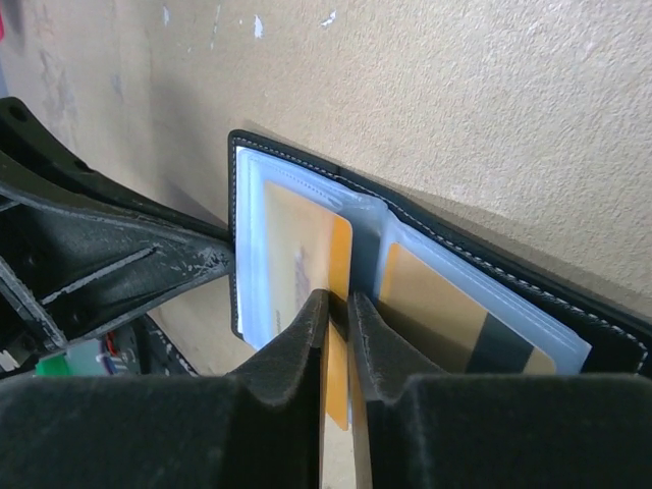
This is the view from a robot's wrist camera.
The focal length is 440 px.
1. Please find the distance between the card holder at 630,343 and the gripper's fingertips. Answer in inches. Roughly is fine.
It measures 3 in.
2. Does reaching the thin credit card at 462,336 mean moving the hand left or right?
Going by the photo, right.
